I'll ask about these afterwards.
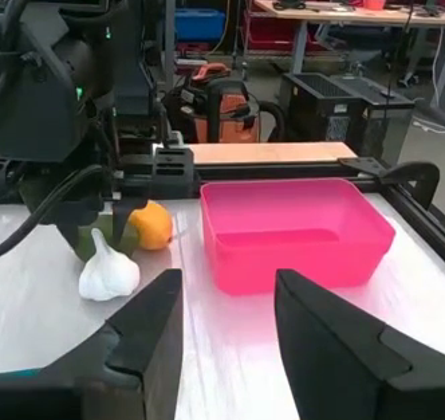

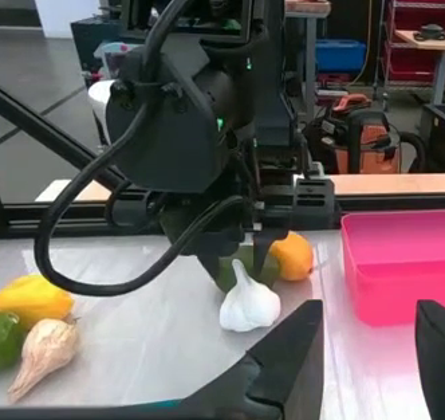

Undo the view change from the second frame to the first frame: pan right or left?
Left.
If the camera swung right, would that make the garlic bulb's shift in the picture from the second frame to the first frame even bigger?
Yes.
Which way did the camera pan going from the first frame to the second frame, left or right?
Left.
